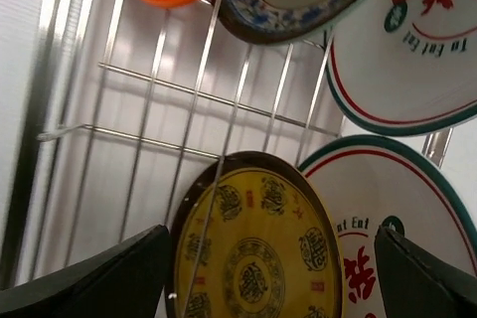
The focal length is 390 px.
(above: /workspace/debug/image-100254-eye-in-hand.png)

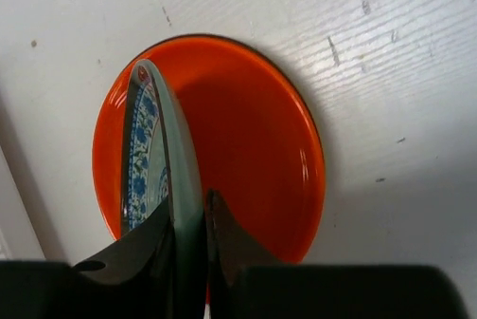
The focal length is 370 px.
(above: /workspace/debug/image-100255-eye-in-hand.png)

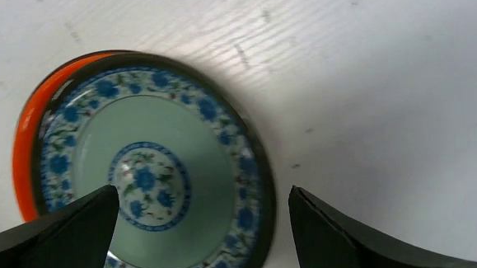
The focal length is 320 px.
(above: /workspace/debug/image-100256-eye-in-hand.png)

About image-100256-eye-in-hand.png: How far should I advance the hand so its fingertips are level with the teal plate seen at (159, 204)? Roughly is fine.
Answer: The teal plate seen at (159, 204) is 2 cm ahead.
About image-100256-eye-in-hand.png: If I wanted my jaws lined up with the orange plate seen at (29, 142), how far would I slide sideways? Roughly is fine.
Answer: About 11 cm to the left, I think.
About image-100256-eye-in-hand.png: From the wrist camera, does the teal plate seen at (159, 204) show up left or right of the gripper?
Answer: From what I can see, left.
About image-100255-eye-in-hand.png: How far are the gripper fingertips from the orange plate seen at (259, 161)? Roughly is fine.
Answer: 6 cm in a straight line.
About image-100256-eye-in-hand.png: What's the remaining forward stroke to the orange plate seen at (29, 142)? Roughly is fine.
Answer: I'd say 5 cm.
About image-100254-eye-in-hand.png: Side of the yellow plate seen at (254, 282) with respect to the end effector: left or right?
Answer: For the yellow plate seen at (254, 282), it's left.
